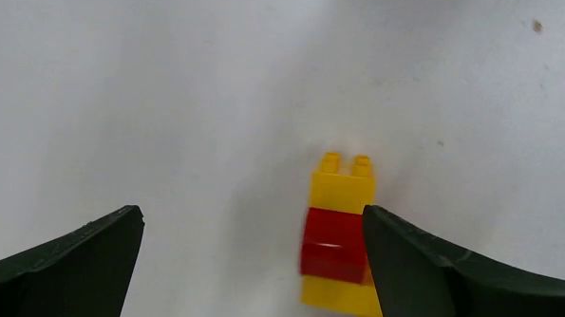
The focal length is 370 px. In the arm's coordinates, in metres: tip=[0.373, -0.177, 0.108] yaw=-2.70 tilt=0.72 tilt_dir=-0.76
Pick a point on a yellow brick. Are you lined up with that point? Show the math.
Yellow brick: at (333, 295)
Spot straight below the gripper: (299, 165)
Error right in the image ~ 0.029 m
Error up in the image ~ -0.062 m
Image right, in the arm's axes = (cos(yaw), sin(yaw)) = (cos(-2.70), sin(-2.70)) = (-0.904, -0.427)
Image up, in the arm's axes = (-sin(yaw), cos(yaw)) = (0.427, -0.904)
Move = error right * image right + error up * image up = 0.029 * (-0.904, -0.427) + (-0.062) * (0.427, -0.904) = (-0.053, 0.044) m
Goal = tip + move = (0.373, -0.177) + (-0.053, 0.044) = (0.320, -0.133) m
Distance to move = sqrt((-0.053)**2 + 0.044**2) = 0.069 m
Lined up (within 0.02 m)? 0.069 >= 0.02, so no
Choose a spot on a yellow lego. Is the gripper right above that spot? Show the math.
Yellow lego: at (342, 187)
Spot straight below the gripper: (299, 165)
Error right in the image ~ 0.031 m
Error up in the image ~ 0.000 m
Image right, in the arm's axes = (cos(yaw), sin(yaw)) = (cos(-2.70), sin(-2.70)) = (-0.904, -0.427)
Image up, in the arm's axes = (-sin(yaw), cos(yaw)) = (0.427, -0.904)
Move = error right * image right + error up * image up = 0.031 * (-0.904, -0.427) + 0.000 * (0.427, -0.904) = (-0.028, -0.013) m
Goal = tip + move = (0.373, -0.177) + (-0.028, -0.013) = (0.345, -0.190) m
Distance to move = sqrt((-0.028)**2 + (-0.013)**2) = 0.031 m
Lined up (within 0.02 m)? 0.031 >= 0.02, so no
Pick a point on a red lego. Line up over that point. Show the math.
Red lego: at (333, 253)
Spot straight below the gripper: (299, 165)
Error right in the image ~ 0.029 m
Error up in the image ~ -0.034 m
Image right, in the arm's axes = (cos(yaw), sin(yaw)) = (cos(-2.70), sin(-2.70)) = (-0.904, -0.427)
Image up, in the arm's axes = (-sin(yaw), cos(yaw)) = (0.427, -0.904)
Move = error right * image right + error up * image up = 0.029 * (-0.904, -0.427) + (-0.034) * (0.427, -0.904) = (-0.041, 0.018) m
Goal = tip + move = (0.373, -0.177) + (-0.041, 0.018) = (0.332, -0.159) m
Distance to move = sqrt((-0.041)**2 + 0.018**2) = 0.045 m
Lined up already (within 0.02 m)? 0.045 >= 0.02, so no
